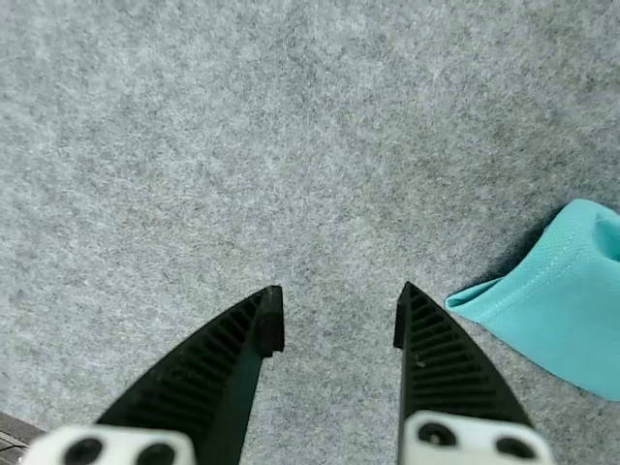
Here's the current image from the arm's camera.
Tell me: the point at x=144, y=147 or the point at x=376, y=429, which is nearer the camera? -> The point at x=144, y=147
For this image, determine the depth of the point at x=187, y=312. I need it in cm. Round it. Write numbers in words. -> Twenty-three centimetres
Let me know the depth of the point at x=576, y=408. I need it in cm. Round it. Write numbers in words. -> Twenty-five centimetres
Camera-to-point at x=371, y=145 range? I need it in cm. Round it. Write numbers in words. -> Twenty centimetres
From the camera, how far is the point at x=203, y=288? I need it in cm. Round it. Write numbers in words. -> Twenty-three centimetres
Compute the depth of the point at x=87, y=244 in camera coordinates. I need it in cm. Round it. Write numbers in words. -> Twenty-two centimetres
